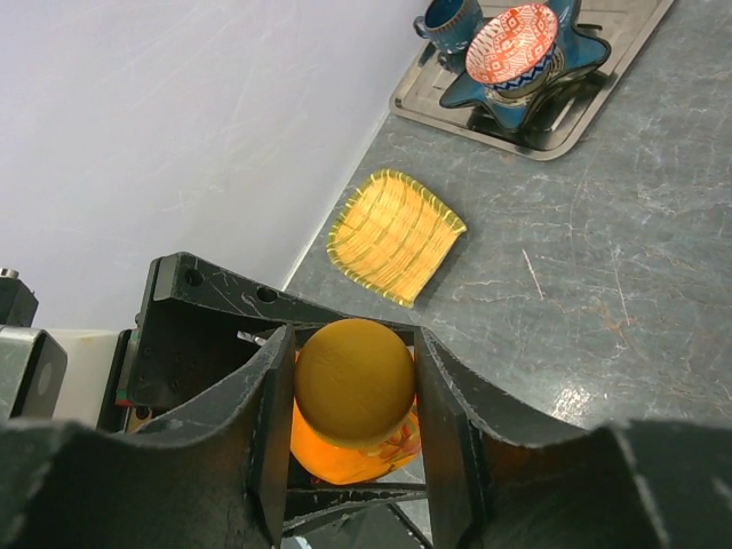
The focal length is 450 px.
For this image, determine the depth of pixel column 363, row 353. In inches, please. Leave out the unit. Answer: 5.2
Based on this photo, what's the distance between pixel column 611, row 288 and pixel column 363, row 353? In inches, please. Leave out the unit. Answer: 16.1
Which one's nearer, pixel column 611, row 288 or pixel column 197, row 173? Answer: pixel column 611, row 288
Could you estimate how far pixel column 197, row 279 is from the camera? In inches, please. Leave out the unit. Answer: 7.3
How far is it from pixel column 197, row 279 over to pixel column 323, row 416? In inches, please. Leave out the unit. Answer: 3.6
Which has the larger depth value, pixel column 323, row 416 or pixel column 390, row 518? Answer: pixel column 390, row 518
